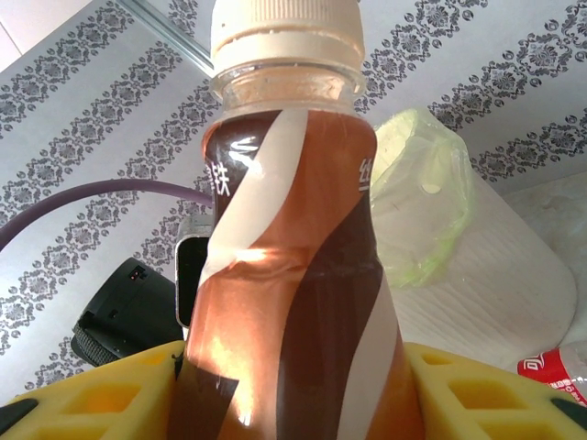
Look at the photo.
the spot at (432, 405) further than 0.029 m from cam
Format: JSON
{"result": true}
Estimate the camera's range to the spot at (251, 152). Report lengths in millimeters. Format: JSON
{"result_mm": 73}
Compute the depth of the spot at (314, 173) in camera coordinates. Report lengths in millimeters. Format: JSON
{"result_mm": 72}
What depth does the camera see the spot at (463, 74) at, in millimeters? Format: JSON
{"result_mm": 546}
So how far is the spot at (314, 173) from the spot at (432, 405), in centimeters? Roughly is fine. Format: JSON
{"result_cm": 5}
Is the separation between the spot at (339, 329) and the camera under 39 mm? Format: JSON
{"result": false}
